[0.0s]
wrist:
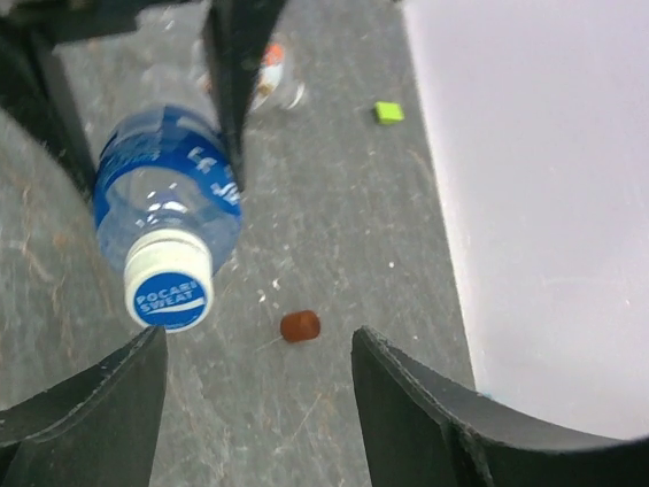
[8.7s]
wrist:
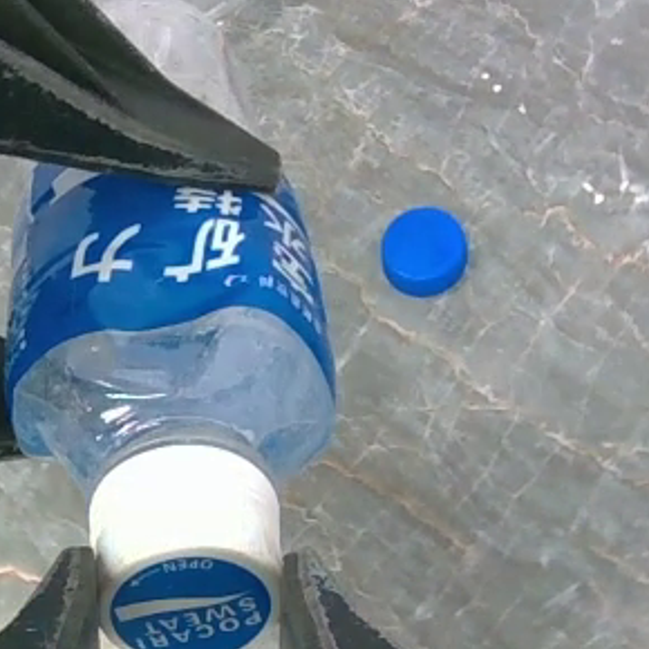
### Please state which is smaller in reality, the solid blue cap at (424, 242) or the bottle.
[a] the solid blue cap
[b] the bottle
a

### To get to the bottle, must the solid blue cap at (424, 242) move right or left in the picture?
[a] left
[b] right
a

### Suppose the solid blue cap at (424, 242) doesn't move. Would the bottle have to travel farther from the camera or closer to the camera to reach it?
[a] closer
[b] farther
b

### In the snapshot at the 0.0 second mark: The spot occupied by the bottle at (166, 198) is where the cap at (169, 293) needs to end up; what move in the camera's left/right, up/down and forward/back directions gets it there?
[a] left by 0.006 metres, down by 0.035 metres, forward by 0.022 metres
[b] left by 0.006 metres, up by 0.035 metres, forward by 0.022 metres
b

